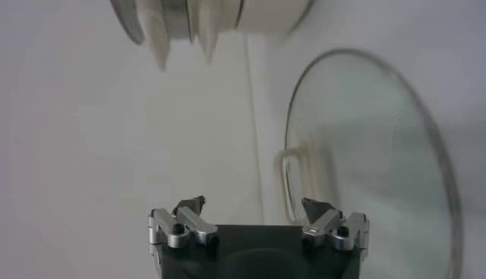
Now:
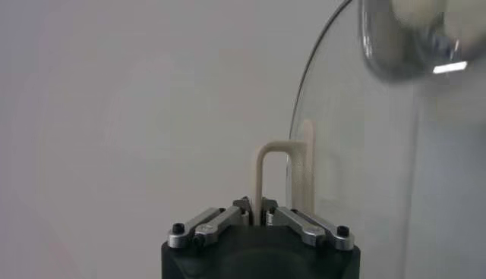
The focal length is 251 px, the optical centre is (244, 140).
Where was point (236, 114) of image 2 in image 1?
[90, 108]
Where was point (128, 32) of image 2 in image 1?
out of view
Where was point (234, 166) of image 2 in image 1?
[96, 156]
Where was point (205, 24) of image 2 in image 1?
[43, 27]
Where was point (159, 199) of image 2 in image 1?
[22, 203]
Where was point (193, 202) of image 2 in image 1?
[60, 199]
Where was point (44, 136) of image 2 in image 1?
out of view
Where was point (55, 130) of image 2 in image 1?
out of view
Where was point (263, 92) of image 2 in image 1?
[112, 84]
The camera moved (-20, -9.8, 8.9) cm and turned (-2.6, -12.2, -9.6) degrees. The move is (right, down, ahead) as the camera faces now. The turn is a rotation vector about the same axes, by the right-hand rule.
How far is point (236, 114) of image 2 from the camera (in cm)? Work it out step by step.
Same point in image 1: (90, 108)
Lens distortion: small
With the camera's turn undone = (90, 108) rotated by (2.6, 12.2, 9.6) degrees = (162, 81)
Shift in x = 162 - 236 = -74 px
Pixels from centre = 162 - 244 = -82 px
Depth = (focal length · move right - pixels from centre · move ahead) / shift = (251 · (-20) - (-82) · 8.9) / (-74) = (-5020 - (-729.8)) / (-74) = -4290.2 / (-74) = 58.0 cm
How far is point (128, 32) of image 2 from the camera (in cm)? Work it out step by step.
Same point in image 1: out of view, so can't triangulate
Depth by eye ≈ 57.1 cm
